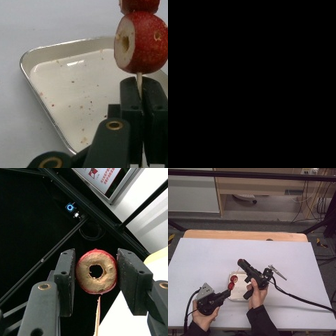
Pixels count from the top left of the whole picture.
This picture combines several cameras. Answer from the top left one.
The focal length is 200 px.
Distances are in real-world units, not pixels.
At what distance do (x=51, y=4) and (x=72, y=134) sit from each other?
26.0 centimetres

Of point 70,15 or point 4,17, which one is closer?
point 4,17

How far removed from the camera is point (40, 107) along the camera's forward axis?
7.86 inches

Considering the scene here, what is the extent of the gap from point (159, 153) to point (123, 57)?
46 millimetres

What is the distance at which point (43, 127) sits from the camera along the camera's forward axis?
0.18 metres

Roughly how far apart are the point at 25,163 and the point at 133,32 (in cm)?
13.0

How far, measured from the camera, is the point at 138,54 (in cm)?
8.4

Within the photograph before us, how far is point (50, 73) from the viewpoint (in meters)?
0.23

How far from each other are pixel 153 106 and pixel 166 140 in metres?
0.01

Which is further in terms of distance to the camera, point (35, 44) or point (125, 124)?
point (35, 44)

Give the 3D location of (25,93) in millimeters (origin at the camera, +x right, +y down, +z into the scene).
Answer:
(-57, 9, 211)

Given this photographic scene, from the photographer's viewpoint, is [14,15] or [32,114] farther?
[14,15]

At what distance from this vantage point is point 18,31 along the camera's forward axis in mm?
286

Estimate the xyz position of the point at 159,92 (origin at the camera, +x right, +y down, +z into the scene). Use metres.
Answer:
(0.034, 0.004, 0.085)

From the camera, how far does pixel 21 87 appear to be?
8.46 inches

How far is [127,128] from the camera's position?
0.07 m

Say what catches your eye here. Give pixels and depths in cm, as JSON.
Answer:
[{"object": "skewer", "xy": [139, 82], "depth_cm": 9.2}]

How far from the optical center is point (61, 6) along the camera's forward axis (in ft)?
1.19
